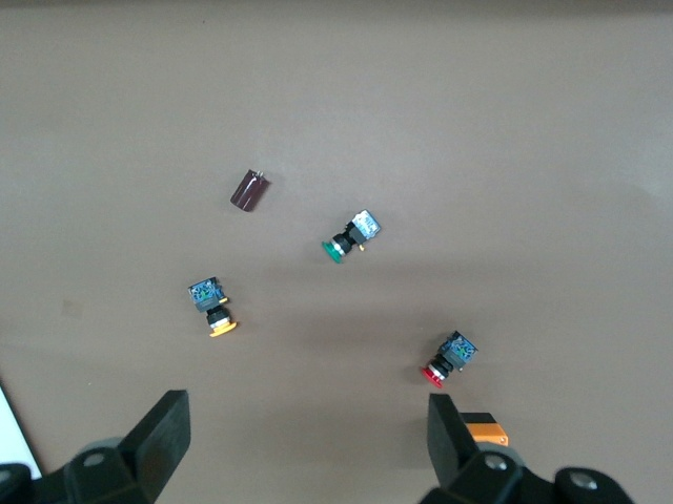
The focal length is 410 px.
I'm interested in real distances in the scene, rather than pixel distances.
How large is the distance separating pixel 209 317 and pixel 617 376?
23.24 inches

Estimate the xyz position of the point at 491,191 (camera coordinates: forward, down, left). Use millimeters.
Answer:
(559, -86, -210)

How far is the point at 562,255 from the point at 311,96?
0.412m

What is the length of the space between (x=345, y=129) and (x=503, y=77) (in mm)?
223

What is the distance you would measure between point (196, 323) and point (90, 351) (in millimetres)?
167

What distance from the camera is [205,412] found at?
60.6 cm

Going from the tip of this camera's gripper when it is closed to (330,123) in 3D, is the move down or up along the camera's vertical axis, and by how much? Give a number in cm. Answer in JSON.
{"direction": "up", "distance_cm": 23.8}

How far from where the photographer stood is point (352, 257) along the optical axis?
575mm

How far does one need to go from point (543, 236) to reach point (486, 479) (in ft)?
1.753

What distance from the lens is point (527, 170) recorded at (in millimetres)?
555

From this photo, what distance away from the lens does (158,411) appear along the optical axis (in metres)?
0.130

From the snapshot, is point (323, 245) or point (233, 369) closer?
point (323, 245)

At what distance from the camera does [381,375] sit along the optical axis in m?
0.593

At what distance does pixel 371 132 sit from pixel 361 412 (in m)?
0.402

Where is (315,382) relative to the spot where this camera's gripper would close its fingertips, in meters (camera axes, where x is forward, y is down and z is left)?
(0.433, 0.130, 0.023)

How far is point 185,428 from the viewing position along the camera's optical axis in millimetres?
150

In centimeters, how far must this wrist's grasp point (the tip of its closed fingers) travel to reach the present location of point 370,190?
42.9

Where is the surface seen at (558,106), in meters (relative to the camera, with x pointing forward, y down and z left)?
(0.545, -0.199, -0.297)

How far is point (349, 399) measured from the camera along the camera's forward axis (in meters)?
0.598

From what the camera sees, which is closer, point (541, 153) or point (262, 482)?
point (541, 153)

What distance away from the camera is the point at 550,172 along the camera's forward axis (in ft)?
1.820

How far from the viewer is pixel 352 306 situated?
0.582m

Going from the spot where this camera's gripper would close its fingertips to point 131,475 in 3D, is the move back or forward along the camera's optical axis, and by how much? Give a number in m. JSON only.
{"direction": "back", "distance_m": 0.053}

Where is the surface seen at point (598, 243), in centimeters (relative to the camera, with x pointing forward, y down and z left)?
(56.4, -1.5, -36.3)

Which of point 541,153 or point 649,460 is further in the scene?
point 649,460
